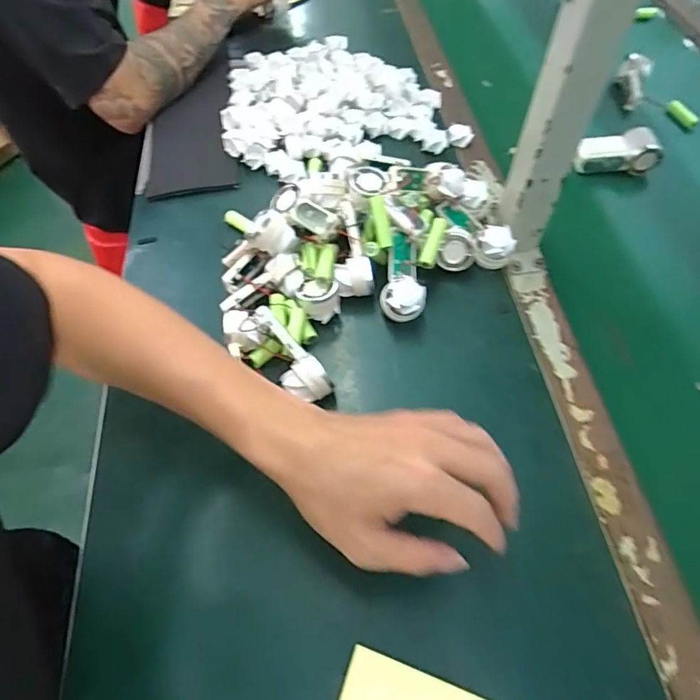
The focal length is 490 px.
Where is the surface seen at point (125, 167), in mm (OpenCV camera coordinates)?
(-420, -341, 913)

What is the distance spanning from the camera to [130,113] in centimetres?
66.8

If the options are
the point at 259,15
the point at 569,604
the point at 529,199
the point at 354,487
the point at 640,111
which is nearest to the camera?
the point at 354,487

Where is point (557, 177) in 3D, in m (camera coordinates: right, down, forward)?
(0.192, -0.159, 0.450)

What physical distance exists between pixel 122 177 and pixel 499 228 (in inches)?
29.75

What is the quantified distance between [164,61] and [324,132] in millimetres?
257

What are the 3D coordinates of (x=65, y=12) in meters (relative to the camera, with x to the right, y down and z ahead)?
(-0.350, -0.416, 0.601)

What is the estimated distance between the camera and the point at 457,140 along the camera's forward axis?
627mm

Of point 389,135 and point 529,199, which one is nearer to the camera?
point 529,199

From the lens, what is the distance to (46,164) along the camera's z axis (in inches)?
35.24

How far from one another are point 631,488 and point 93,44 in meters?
0.773

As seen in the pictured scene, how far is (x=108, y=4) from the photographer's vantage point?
2.115 ft

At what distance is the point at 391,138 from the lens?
0.642m

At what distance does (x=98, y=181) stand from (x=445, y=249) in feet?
2.491

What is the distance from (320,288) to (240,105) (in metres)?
0.385

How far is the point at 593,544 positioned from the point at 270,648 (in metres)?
0.252

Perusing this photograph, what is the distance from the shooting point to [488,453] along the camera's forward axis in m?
0.318

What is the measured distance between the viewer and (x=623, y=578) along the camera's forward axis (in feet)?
1.174

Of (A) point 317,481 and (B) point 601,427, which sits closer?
(A) point 317,481

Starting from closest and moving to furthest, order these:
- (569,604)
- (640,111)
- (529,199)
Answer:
(569,604)
(529,199)
(640,111)

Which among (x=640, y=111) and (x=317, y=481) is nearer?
(x=317, y=481)

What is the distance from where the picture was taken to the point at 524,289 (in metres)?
0.503

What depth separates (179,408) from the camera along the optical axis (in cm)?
33.6
